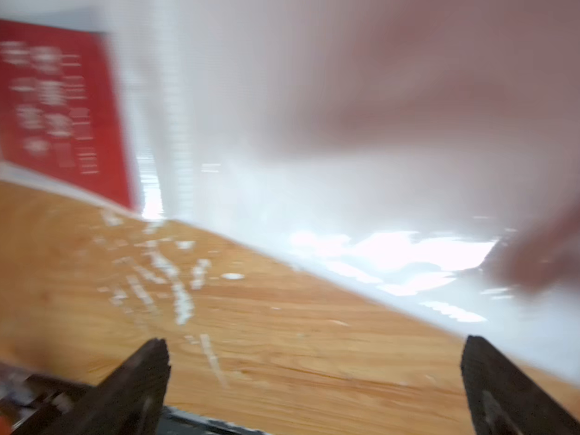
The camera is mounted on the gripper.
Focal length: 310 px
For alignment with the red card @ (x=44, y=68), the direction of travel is left.
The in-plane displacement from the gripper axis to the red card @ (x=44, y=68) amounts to 16.7 centimetres to the left and 6.1 centimetres up.
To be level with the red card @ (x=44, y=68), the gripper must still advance 13.1 centimetres.
